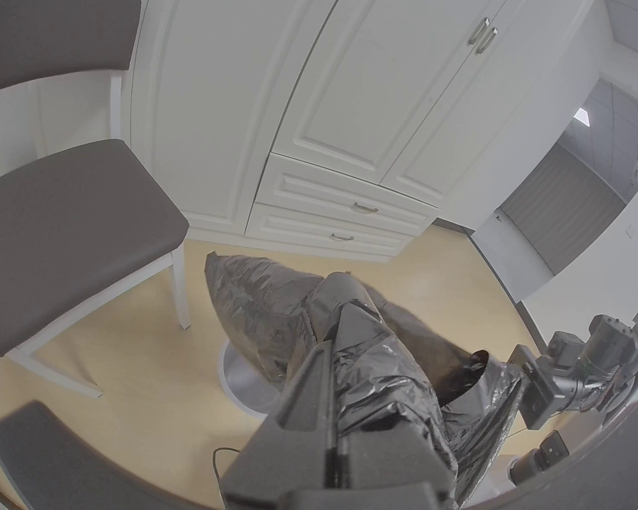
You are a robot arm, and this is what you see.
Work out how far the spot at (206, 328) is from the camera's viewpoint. 0.644 metres
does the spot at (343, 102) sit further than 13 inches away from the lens yep
